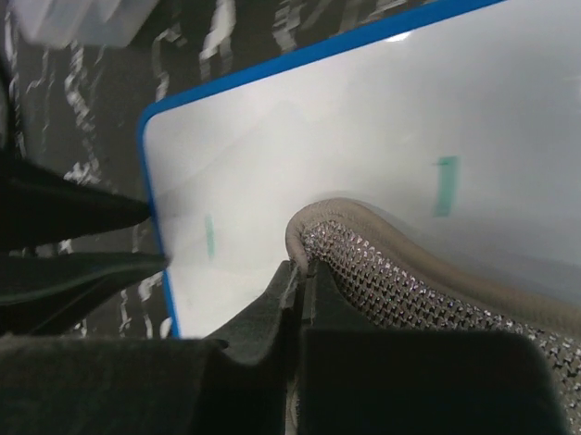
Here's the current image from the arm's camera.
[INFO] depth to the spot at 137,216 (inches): 9.0
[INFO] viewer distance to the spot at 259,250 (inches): 7.2
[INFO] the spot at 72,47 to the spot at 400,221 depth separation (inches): 5.2
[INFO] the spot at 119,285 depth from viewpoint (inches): 8.4
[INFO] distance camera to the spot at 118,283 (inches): 8.3
